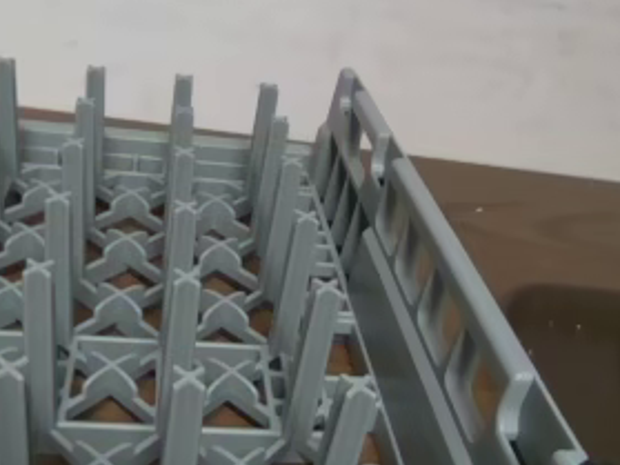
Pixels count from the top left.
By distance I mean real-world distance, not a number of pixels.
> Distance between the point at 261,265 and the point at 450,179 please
About 25.0 cm
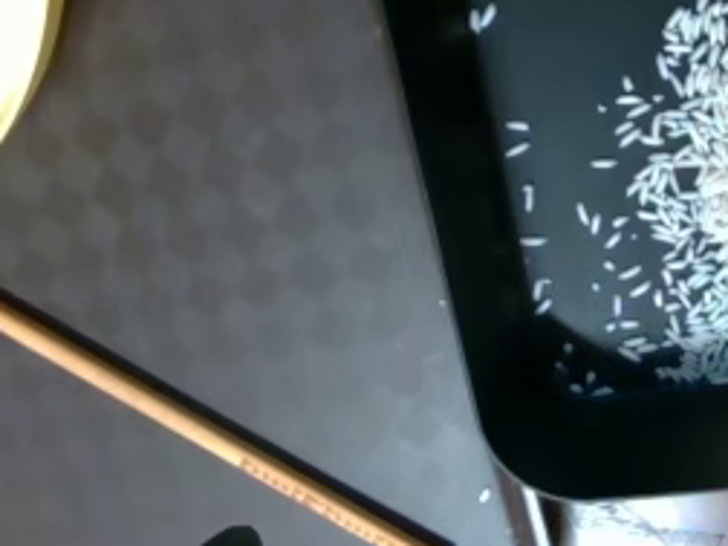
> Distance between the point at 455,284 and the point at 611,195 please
About 4.9 cm
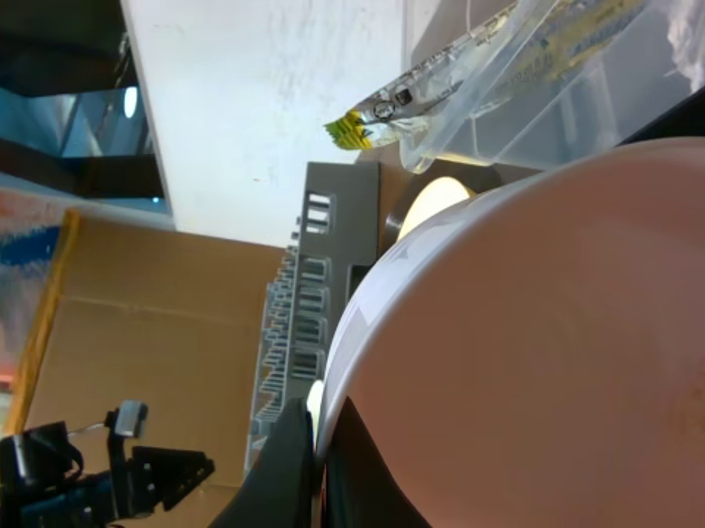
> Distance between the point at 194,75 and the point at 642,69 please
About 60.1 cm
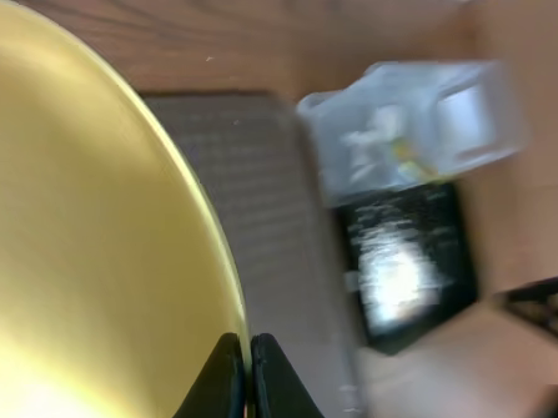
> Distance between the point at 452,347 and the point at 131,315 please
About 61.8 cm
